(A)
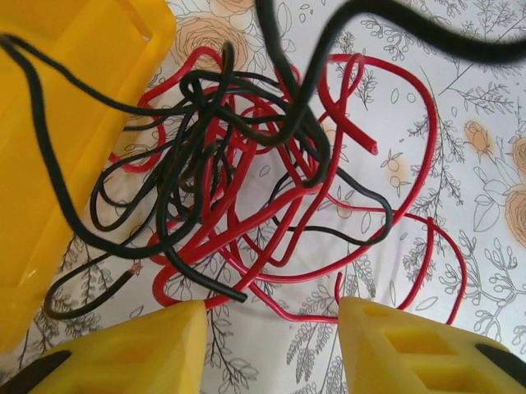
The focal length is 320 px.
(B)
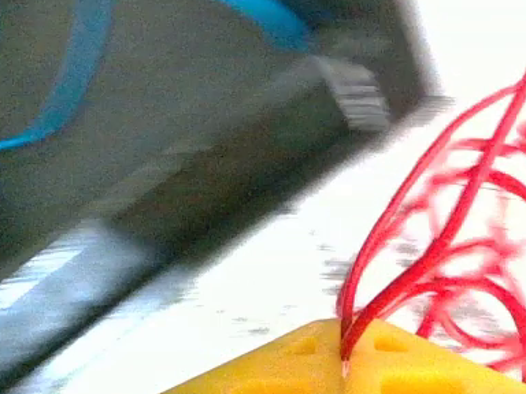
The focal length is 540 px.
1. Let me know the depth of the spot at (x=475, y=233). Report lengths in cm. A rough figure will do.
The camera is 13 centimeters from the spot at (x=475, y=233).
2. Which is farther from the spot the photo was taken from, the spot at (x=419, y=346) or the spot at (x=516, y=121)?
The spot at (x=516, y=121) is more distant.
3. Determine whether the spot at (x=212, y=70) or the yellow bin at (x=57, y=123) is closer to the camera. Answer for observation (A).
the yellow bin at (x=57, y=123)
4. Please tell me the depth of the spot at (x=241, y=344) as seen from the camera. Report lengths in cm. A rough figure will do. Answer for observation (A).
12 centimeters from the camera.
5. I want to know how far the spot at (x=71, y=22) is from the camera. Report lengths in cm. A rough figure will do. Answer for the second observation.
The spot at (x=71, y=22) sits about 13 centimeters away.
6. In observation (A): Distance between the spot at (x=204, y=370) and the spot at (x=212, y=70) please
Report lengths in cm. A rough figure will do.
I'd say 13 centimeters.
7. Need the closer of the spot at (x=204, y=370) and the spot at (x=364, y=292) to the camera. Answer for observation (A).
That would be the spot at (x=204, y=370).
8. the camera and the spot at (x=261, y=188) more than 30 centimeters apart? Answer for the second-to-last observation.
no
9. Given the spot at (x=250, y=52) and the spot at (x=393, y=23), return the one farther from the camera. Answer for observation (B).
The spot at (x=250, y=52) is the more distant one.
